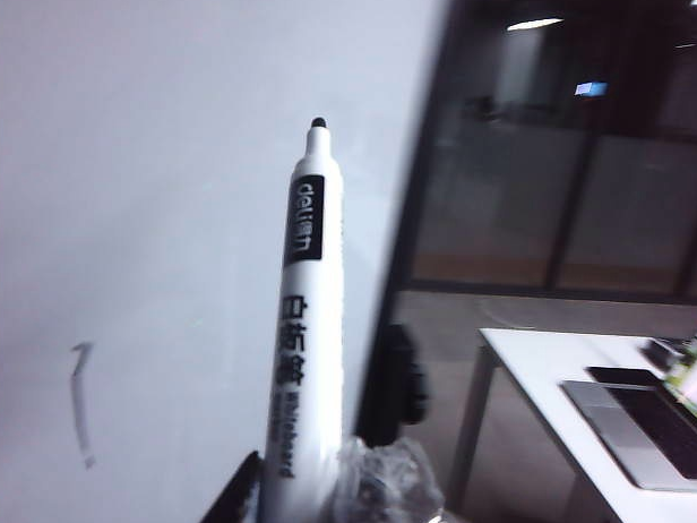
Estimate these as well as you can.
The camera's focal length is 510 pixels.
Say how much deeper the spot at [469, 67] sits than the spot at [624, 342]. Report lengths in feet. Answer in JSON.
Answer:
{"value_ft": 5.5}
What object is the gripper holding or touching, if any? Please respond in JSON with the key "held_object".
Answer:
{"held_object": "a white marker pen with a black tip"}
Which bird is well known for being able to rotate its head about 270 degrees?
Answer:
The owl
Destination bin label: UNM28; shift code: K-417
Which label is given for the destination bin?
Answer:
The destination bin label is UNM28.
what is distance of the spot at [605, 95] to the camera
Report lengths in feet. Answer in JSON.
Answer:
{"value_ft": 10.4}
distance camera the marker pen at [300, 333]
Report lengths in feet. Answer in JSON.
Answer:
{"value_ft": 0.3}
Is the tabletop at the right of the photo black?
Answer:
No, the tabletop is white.
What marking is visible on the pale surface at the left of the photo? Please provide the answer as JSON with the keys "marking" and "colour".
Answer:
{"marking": "a short, roughly vertical stroke with a small hook at the top", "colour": "dark grey"}
